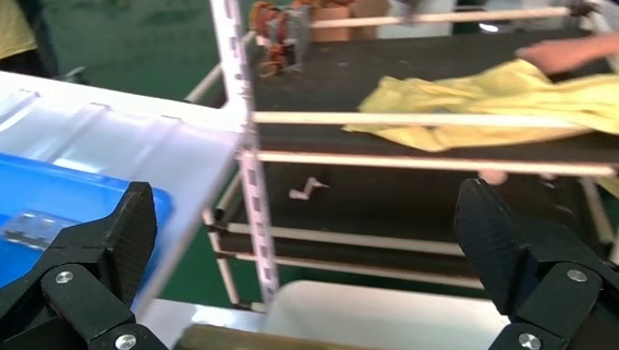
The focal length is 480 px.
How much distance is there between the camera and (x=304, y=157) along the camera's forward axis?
3.727 feet

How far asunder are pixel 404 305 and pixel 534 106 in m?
0.545

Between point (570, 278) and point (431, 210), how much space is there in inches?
53.25

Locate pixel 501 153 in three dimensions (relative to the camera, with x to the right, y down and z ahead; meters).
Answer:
(0.405, -0.047, 1.032)

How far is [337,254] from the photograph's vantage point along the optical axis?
1.385 metres

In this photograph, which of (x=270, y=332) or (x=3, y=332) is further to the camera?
(x=270, y=332)

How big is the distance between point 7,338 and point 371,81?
1.277 metres

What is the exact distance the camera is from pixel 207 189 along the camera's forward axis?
1.763ft

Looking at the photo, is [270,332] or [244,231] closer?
[270,332]

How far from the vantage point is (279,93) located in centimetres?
131.9

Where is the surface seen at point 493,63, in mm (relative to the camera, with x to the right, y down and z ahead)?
(490, -299, 1303)

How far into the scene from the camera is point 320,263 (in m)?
1.379

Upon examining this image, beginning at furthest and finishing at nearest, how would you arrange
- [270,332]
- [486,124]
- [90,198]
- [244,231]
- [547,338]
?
[244,231] > [486,124] > [270,332] > [90,198] > [547,338]

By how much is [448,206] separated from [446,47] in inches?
18.54

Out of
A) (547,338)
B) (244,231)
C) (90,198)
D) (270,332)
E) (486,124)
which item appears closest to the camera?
(547,338)

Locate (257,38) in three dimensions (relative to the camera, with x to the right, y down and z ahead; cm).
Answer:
(-16.9, -43.9, 151.6)

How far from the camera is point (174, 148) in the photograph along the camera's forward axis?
0.597 metres

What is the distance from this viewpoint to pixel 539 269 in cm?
11.6

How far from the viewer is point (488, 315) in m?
0.714

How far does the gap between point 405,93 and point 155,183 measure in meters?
0.786

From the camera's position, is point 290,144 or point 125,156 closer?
point 125,156

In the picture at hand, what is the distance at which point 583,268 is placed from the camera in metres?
0.110

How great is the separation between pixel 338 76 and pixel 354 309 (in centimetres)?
79.7
